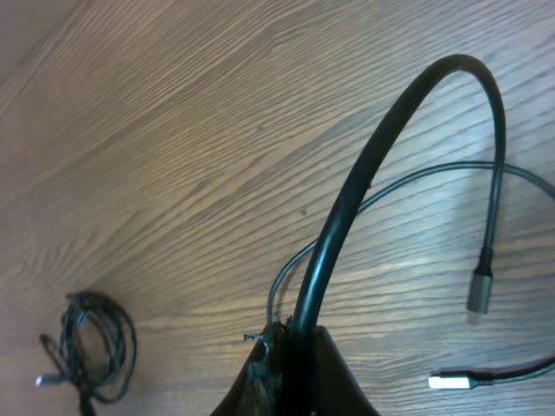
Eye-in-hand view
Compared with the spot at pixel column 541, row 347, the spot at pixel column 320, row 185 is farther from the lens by seventy-four millimetres.
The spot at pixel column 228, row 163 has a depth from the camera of three hundred fifty-six millimetres.
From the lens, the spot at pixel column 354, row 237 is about two hundred ninety-six millimetres away.
